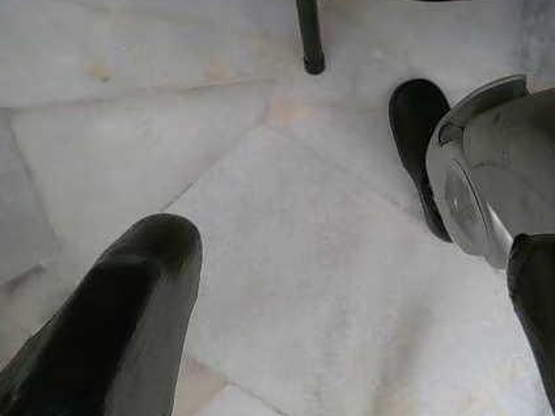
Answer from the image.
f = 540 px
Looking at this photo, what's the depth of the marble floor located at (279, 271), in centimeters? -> I'd say 66.0 cm.
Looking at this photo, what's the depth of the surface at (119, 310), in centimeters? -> I'd say 6.8 cm.
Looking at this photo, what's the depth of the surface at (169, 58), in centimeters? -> I'd say 62.7 cm.
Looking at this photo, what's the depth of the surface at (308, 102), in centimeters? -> I'd say 61.5 cm.
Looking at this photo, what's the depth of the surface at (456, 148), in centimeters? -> I'd say 30.3 cm.
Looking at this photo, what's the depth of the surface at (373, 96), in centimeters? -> I'd say 60.3 cm.
